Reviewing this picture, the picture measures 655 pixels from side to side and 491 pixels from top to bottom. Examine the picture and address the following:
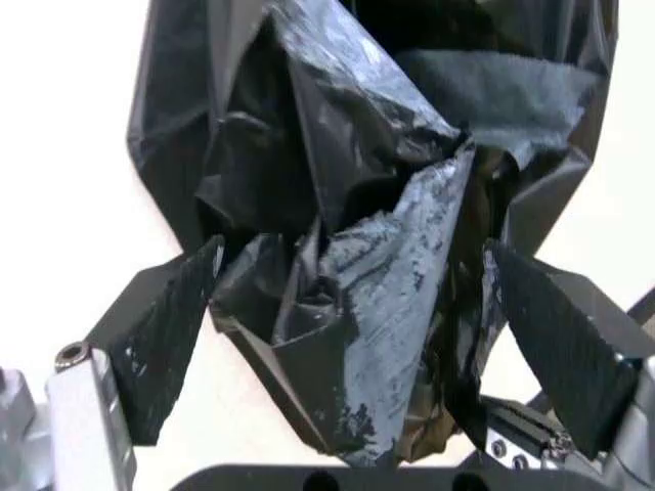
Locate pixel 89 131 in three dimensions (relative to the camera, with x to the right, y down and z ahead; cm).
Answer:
(-15.4, -5.7, 21.4)

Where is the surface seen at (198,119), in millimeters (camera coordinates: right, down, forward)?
(-80, -61, 208)

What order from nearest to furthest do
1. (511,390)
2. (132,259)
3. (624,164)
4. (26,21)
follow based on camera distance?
(26,21) → (132,259) → (624,164) → (511,390)

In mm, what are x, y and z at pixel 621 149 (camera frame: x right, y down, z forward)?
(364, -90, 403)

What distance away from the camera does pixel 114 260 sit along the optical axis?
244 mm

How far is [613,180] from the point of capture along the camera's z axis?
0.419 m

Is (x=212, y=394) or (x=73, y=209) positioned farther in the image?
(x=212, y=394)

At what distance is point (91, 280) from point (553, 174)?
1.014 ft

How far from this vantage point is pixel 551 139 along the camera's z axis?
0.175m

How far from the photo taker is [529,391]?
55.2 centimetres

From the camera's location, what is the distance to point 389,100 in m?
0.133

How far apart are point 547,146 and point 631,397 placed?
13.1cm

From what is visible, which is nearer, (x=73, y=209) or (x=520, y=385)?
(x=73, y=209)

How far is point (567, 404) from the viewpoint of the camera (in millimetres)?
88

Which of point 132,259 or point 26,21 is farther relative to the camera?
point 132,259

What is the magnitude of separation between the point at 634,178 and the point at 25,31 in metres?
0.630

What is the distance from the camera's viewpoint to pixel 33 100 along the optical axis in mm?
199

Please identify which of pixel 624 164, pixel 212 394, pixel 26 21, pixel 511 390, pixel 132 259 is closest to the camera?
pixel 26 21

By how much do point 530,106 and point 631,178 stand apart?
39.0 centimetres

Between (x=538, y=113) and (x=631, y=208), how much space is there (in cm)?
42.1

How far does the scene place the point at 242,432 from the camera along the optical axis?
35.4 centimetres

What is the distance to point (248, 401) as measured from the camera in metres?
0.343

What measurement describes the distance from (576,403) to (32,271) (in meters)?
0.303
